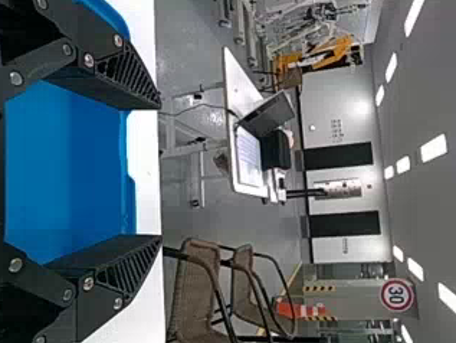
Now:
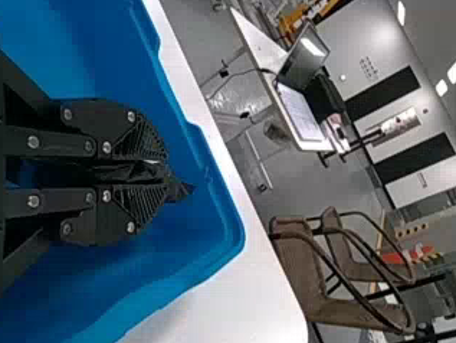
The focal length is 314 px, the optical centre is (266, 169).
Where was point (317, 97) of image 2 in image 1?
[269, 149]
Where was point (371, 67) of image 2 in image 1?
[340, 129]
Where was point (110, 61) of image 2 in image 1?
[89, 106]
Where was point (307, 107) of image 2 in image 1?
[258, 153]
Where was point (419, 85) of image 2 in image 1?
[372, 162]
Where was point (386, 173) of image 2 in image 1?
[316, 228]
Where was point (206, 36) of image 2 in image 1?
[201, 45]
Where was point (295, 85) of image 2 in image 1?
[254, 131]
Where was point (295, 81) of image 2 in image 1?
[256, 128]
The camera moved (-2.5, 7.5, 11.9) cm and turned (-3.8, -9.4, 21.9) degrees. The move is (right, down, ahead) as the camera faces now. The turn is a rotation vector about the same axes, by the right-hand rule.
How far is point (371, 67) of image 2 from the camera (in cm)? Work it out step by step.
In image 1: (340, 129)
Lens distortion: small
With the camera's turn undone = (340, 129) rotated by (3.8, 9.4, -21.9) degrees = (371, 69)
Shift in y = 69 - 67 = 2 px, too small to triangulate
Depth ≈ 878.5 cm
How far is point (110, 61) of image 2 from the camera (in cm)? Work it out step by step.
In image 1: (89, 106)
Lens distortion: small
With the camera's turn undone = (89, 106) rotated by (3.8, 9.4, -21.9) degrees = (136, 147)
Shift in y = 147 - 61 = 86 px
Pixels from centre = 147 - 169 = -22 px
Depth = (focal length × move down - pixels from centre × move ahead) / shift = (314 × 7.5 - (-22) × 11.9) / 86 = (2355 - (-261.8)) / 86 = 2616.8 / 86 = 30.4 cm
